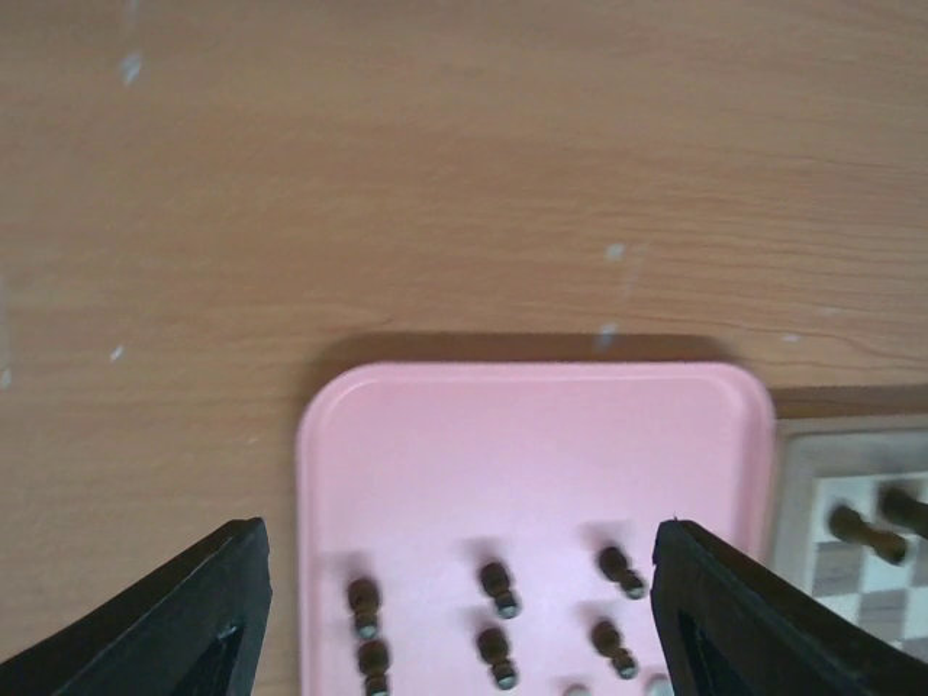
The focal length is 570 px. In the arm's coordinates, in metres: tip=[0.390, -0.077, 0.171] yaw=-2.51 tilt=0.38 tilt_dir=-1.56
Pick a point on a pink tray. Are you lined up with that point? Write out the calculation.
Pink tray: pixel (437, 467)
Going straight down, the gripper lands at: (382, 389)
Error right in the image ≈ 0.024 m
Error up in the image ≈ -0.036 m
Image right, in the arm's axes = (cos(yaw), sin(yaw)) = (cos(-2.51), sin(-2.51)) = (-0.807, -0.590)
Image up, in the arm's axes = (-sin(yaw), cos(yaw)) = (0.590, -0.807)
Move = error right × image right + error up × image up = 0.024 × (-0.807, -0.590) + (-0.036) × (0.590, -0.807) = (-0.041, 0.015) m
Goal = tip + move = (0.390, -0.077) + (-0.041, 0.015) = (0.349, -0.062) m
Length of the move = √((-0.041)² + 0.015²) = 0.044 m
Lined up (within 0.02 m)? 0.044 ≥ 0.02, so no
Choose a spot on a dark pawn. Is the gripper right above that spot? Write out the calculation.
Dark pawn: pixel (363, 590)
Going straight down, the gripper lands at: (382, 389)
Error right in the image ≈ -0.010 m
Error up in the image ≈ -0.088 m
Image right, in the arm's axes = (cos(yaw), sin(yaw)) = (cos(-2.51), sin(-2.51)) = (-0.807, -0.590)
Image up, in the arm's axes = (-sin(yaw), cos(yaw)) = (0.590, -0.807)
Move = error right × image right + error up × image up = -0.010 × (-0.807, -0.590) + (-0.088) × (0.590, -0.807) = (-0.044, 0.077) m
Goal = tip + move = (0.390, -0.077) + (-0.044, 0.077) = (0.346, 0.000) m
Length of the move = √((-0.044)² + 0.077²) = 0.089 m
Lined up (within 0.02 m)? 0.089 ≥ 0.02, so no
